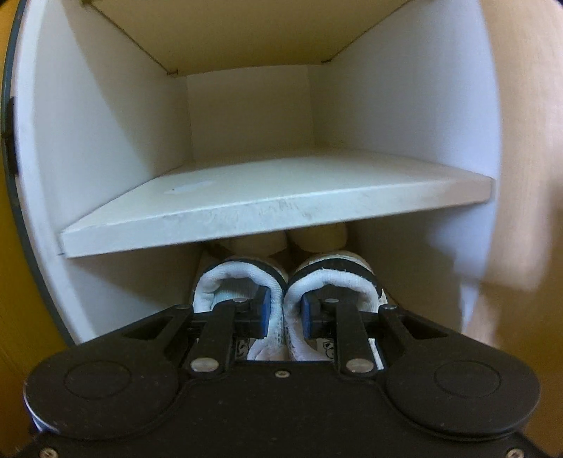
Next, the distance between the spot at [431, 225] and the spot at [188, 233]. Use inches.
about 8.0 inches
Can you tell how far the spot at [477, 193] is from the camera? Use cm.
about 13.7 centimeters
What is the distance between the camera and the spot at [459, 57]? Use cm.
about 12.5 centimeters
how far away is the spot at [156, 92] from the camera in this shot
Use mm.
about 262 millimeters
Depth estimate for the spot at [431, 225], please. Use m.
about 0.213 meters
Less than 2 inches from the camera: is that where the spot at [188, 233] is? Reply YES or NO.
NO
